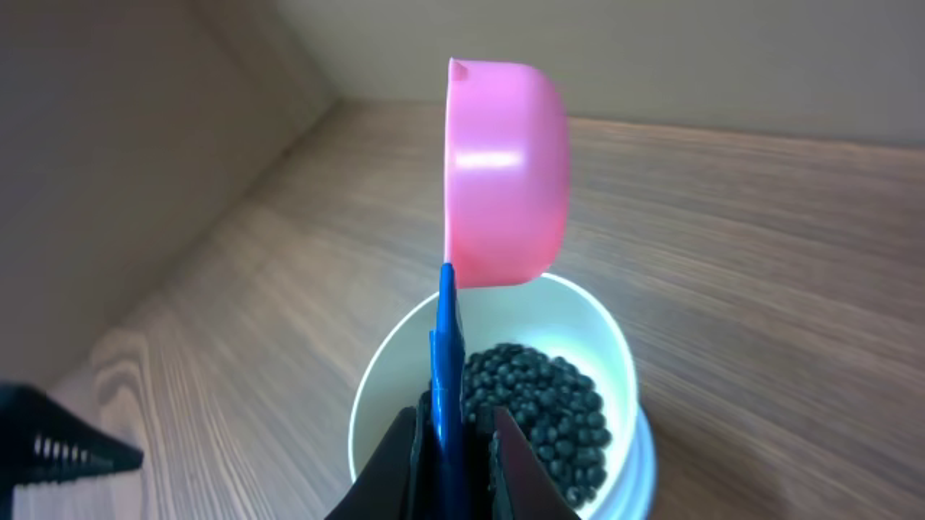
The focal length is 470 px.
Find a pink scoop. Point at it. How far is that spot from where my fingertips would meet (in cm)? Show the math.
Where the fingertips would meet: at (456, 431), depth ≈ 9.5 cm
Pink scoop: at (506, 149), depth ≈ 13.0 cm
Ahead = object depth − fingertip depth = 13.0 − 9.5 = 3.5 cm
Right of the fingertips ≈ 1.4 cm
Down from the fingertips ≈ -6.5 cm
Straight-line distance = √(ahead² + right² + down²) = √(3.5² + 1.4² + (-6.5)²) = 7.5 cm
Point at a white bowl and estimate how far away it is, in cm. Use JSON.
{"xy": [544, 315], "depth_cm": 30.1}
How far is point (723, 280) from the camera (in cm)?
33.4
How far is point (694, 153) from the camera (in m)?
0.418
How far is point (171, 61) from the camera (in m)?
0.745
